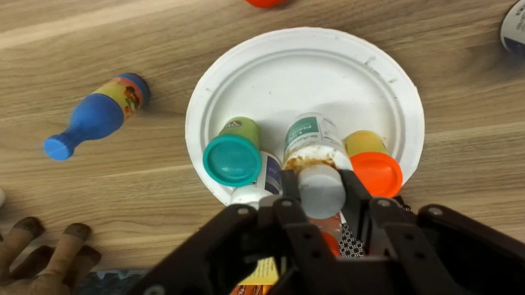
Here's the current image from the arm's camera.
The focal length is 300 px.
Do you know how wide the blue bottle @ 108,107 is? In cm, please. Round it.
about 3 cm

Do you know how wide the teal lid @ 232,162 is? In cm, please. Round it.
about 5 cm

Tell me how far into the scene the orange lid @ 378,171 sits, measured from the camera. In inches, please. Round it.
about 10 in

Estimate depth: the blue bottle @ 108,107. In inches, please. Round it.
about 9 in

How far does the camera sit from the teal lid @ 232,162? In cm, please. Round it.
about 26 cm

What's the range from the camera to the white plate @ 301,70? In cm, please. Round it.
about 26 cm

